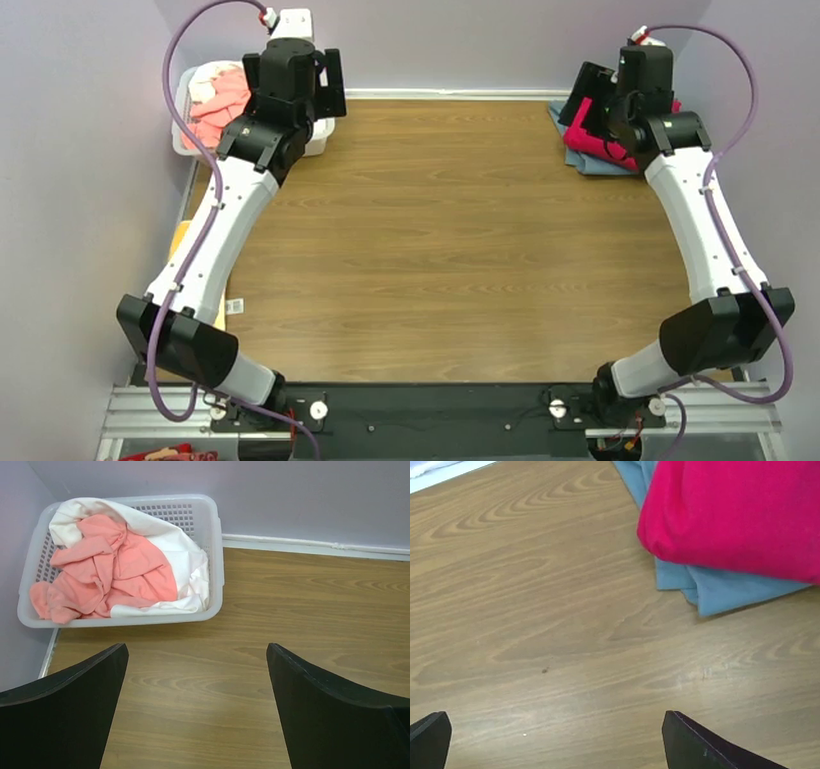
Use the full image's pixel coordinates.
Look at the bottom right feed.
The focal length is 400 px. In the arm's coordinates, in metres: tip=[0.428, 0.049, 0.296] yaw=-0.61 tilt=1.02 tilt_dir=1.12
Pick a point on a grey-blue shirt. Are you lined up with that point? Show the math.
Grey-blue shirt: at (719, 590)
Where the gripper would land, going straight down: (630, 719)
Error right in the image ≈ 0.091 m
Error up in the image ≈ 0.118 m
Image right, in the arm's axes = (cos(yaw), sin(yaw)) = (cos(-0.61), sin(-0.61)) = (0.820, -0.573)
Image up, in the arm's axes = (-sin(yaw), cos(yaw)) = (0.573, 0.820)
Move = error right * image right + error up * image up = 0.091 * (0.820, -0.573) + 0.118 * (0.573, 0.820) = (0.142, 0.045) m
New position = tip + move = (0.428, 0.049) + (0.142, 0.045) = (0.570, 0.094) m
Distance to move = sqrt(0.142^2 + 0.045^2) = 0.149 m
Lined up (within 0.02 m)? 0.149 >= 0.02, so no
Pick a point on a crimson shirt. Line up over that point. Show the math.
Crimson shirt: at (772, 498)
Where the gripper would land, going straight down: (630, 719)
Error right in the image ≈ 0.128 m
Error up in the image ≈ 0.173 m
Image right, in the arm's axes = (cos(yaw), sin(yaw)) = (cos(-0.61), sin(-0.61)) = (0.820, -0.573)
Image up, in the arm's axes = (-sin(yaw), cos(yaw)) = (0.573, 0.820)
Move = error right * image right + error up * image up = 0.128 * (0.820, -0.573) + 0.173 * (0.573, 0.820) = (0.204, 0.069) m
New position = tip + move = (0.428, 0.049) + (0.204, 0.069) = (0.632, 0.118) m
Distance to move = sqrt(0.204^2 + 0.069^2) = 0.215 m
Lined up before moving (within 0.02 m)? 0.215 >= 0.02, so no
